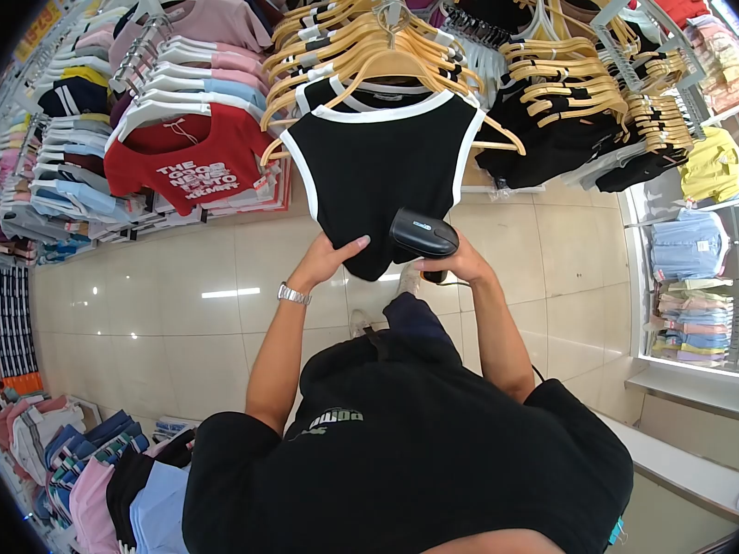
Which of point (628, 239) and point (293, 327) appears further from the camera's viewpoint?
point (628, 239)

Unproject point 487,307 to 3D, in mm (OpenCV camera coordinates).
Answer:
(190, 50, 431)

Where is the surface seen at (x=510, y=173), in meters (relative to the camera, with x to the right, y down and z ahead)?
(0.425, -0.317, 0.741)

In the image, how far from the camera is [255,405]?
380mm

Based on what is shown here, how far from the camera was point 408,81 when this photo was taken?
453mm

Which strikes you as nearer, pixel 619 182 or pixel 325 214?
pixel 325 214

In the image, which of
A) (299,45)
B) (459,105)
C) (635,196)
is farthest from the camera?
(635,196)

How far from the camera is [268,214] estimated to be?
1264 millimetres

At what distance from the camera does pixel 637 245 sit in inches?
51.46

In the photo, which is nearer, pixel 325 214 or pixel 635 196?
pixel 325 214

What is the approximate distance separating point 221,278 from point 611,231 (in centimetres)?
249.2

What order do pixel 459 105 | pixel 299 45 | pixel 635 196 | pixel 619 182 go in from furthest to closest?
pixel 635 196
pixel 619 182
pixel 299 45
pixel 459 105

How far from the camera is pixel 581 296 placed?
4.491ft

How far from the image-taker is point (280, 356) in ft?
1.360

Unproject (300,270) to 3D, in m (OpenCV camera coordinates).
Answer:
(-0.111, -0.011, 0.448)

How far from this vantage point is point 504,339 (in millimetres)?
419

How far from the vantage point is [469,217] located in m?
1.457

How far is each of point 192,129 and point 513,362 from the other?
756 mm

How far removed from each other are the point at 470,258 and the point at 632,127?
0.841 metres

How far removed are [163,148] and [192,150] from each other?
73 mm

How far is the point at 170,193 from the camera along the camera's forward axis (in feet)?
2.047

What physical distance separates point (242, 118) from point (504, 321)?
1.970 ft

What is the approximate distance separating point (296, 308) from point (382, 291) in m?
0.903
